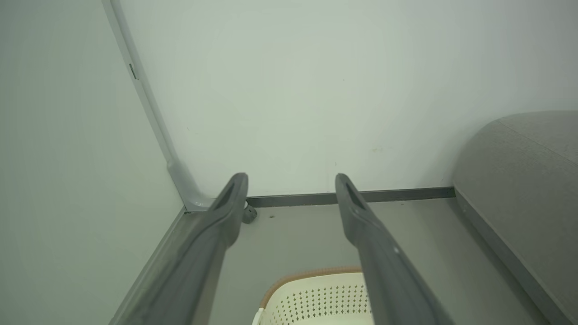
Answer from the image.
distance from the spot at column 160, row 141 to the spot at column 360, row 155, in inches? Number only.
23.6
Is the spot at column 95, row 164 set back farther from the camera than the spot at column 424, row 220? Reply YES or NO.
NO.
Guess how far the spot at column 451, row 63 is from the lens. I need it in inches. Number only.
20.9
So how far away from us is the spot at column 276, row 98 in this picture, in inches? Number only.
23.3
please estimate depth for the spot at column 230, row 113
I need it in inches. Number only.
24.3
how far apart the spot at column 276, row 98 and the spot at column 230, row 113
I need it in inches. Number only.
5.4
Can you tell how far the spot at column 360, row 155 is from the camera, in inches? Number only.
27.1
